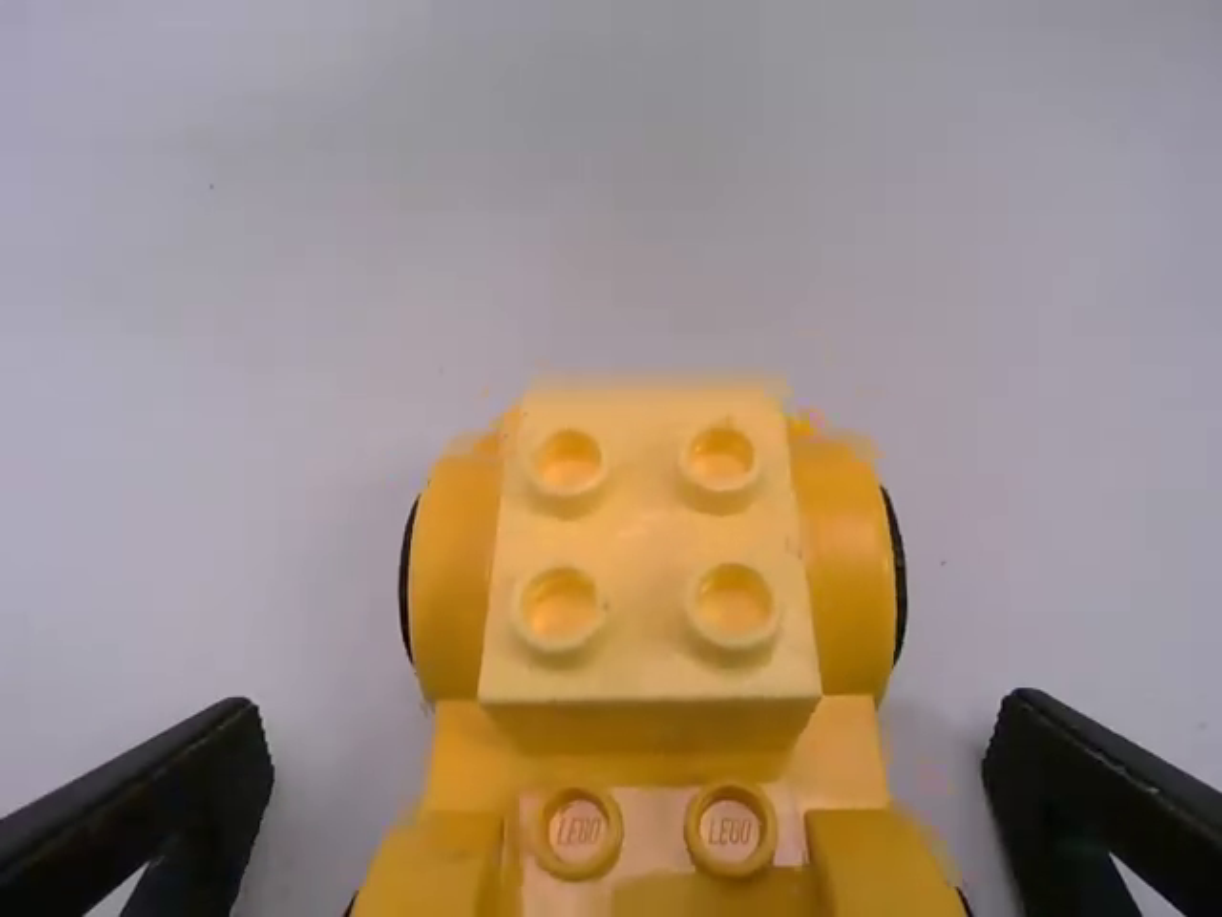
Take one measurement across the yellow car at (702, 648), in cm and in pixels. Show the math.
Actual span ≈ 5.6 cm
Edges: (407, 648), (898, 648)
Span in the image = 898 - 407 = 491 px
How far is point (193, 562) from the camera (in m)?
0.12
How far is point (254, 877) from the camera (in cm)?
9.5
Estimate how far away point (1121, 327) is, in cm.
14.1
